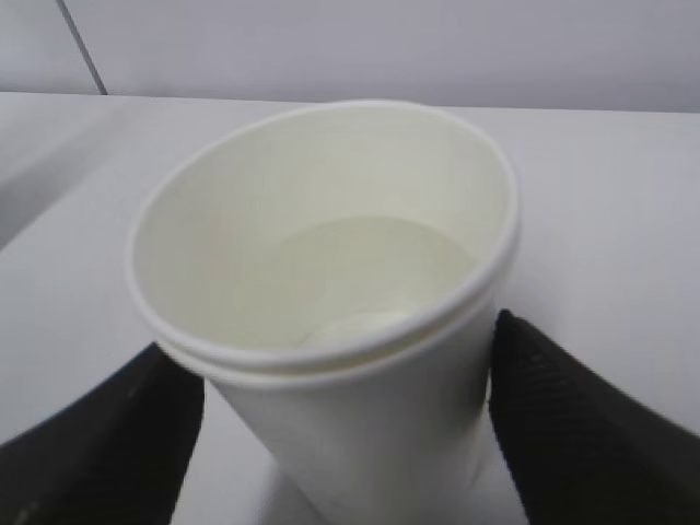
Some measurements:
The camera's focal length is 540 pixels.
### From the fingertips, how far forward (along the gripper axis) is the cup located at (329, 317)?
3.9 centimetres.

